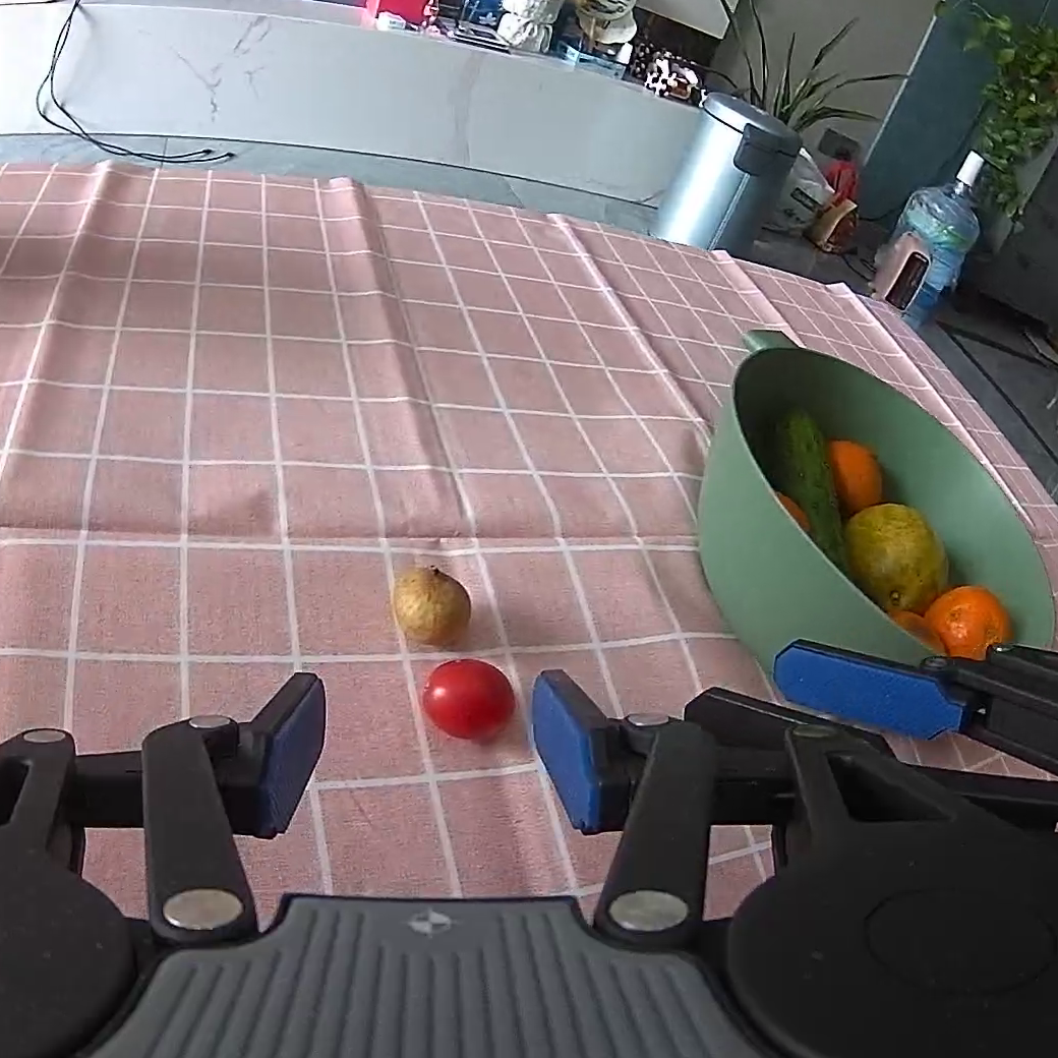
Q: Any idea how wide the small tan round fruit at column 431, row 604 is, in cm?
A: That'd be about 2.8 cm.
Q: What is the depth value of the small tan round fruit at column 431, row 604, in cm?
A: It's 25.4 cm away.
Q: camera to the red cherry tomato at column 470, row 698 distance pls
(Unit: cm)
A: 23.4 cm or so.
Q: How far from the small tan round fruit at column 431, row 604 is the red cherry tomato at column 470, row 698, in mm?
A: Estimated: 36 mm.
